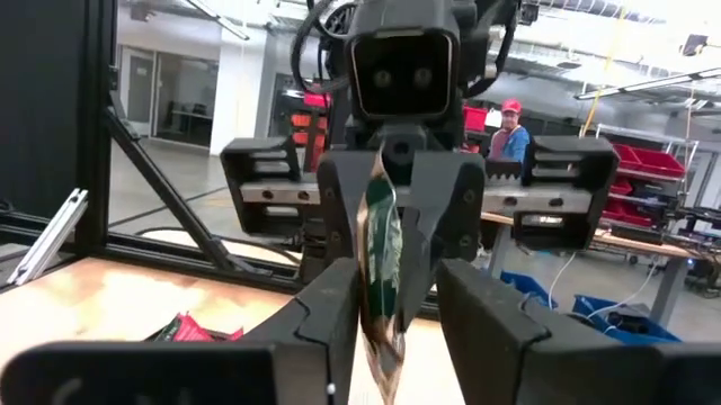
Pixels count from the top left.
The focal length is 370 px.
Operator: From where this photo was taken, how far away is the spot at pixel (674, 185)? [m] A rough figure will do. Answer in JSON.
Robot: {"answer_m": 3.8}
Operator: Distance from camera: which is greater, the spot at pixel (241, 176) or the spot at pixel (394, 51)? Answer in JSON.
Robot: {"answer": "spot at pixel (241, 176)"}
Operator: camera to the spot at pixel (592, 308) distance pls
[m] A rough figure will do. Answer in JSON.
Robot: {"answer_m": 2.6}
Operator: Depth estimate for the spot at pixel (231, 64), please. [m] A rough figure will do. Answer in JSON.
Robot: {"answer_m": 4.8}
Operator: How far into the scene is the spot at pixel (607, 114), counting from the camera? [m] A rough figure will do. Answer in JSON.
Robot: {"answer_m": 4.6}
Operator: Say the depth of the spot at pixel (551, 182). [m] A rough figure will do. Answer in JSON.
Robot: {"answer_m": 0.2}
Operator: How far is the spot at pixel (551, 182) to the spot at pixel (231, 64)? [m] A rough figure will do. Answer in JSON.
Robot: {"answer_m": 5.3}
